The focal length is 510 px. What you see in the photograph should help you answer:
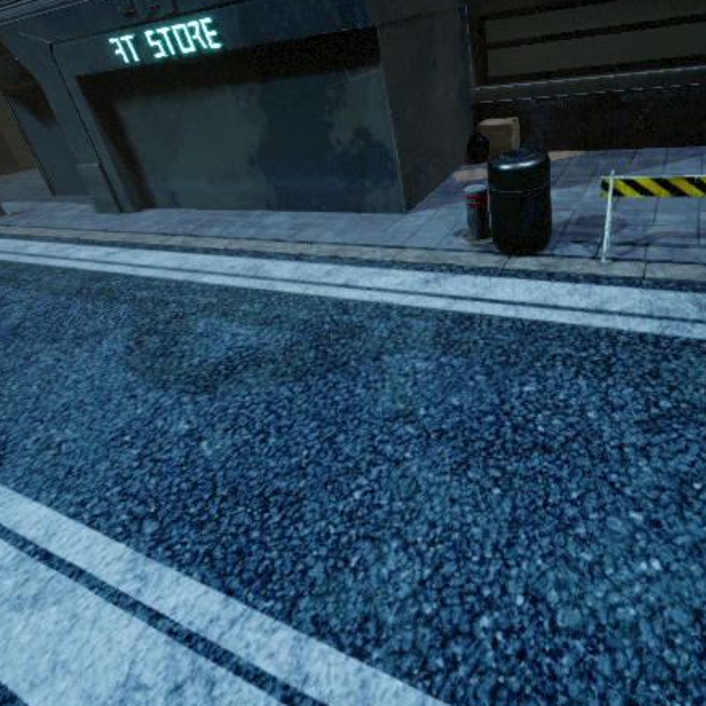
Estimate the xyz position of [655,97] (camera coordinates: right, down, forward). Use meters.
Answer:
(4.16, -3.52, 6.43)

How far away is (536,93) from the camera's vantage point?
286 inches

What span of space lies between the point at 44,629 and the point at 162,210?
734 centimetres

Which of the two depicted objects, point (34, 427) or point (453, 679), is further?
point (34, 427)

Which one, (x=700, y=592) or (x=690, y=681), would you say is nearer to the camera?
(x=690, y=681)

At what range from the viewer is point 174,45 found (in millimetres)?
6578

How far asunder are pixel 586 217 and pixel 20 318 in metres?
6.48

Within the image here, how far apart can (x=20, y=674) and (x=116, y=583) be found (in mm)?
489

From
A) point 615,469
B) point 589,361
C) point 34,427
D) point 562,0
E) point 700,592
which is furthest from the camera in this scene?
point 562,0

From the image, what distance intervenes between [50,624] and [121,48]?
7.10 meters

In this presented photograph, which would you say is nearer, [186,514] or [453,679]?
[453,679]

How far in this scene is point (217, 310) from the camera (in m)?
5.38

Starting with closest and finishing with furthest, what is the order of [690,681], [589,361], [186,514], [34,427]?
[690,681] → [186,514] → [589,361] → [34,427]

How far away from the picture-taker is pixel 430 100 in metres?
6.61

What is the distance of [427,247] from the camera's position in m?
5.51

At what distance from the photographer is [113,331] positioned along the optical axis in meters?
5.47

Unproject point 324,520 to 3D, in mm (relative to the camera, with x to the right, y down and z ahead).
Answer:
(-137, 905, 2923)

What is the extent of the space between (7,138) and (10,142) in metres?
0.11

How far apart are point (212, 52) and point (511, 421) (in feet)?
19.4

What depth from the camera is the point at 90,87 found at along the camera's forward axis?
810 centimetres

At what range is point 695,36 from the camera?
6235 millimetres

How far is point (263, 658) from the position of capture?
240 centimetres

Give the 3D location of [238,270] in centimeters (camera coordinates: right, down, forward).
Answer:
(-132, -100, 616)
